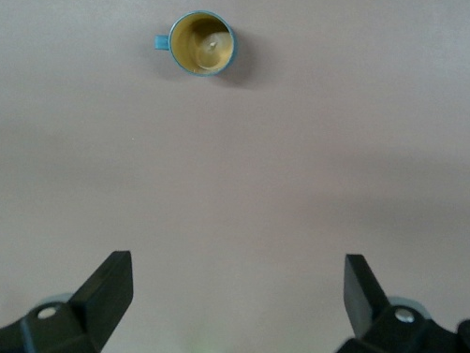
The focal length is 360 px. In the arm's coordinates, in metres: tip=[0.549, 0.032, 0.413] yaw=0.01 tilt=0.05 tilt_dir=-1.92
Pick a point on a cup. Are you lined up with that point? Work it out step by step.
Cup: at (199, 41)
Where the gripper would land: (260, 124)
Error right in the image ~ -0.090 m
Error up in the image ~ 0.128 m
Image right, in the arm's axes = (cos(yaw), sin(yaw)) = (cos(0.01), sin(0.01)) = (1.000, 0.010)
Image up, in the arm's axes = (-sin(yaw), cos(yaw)) = (-0.010, 1.000)
Move = error right * image right + error up * image up = -0.090 * (1.000, 0.010) + 0.128 * (-0.010, 1.000) = (-0.091, 0.127) m
Goal = tip + move = (0.549, 0.032) + (-0.091, 0.127) = (0.458, 0.159) m
Distance to move = sqrt((-0.091)**2 + 0.127**2) = 0.156 m
Lined up (within 0.02 m)? 0.156 >= 0.02, so no
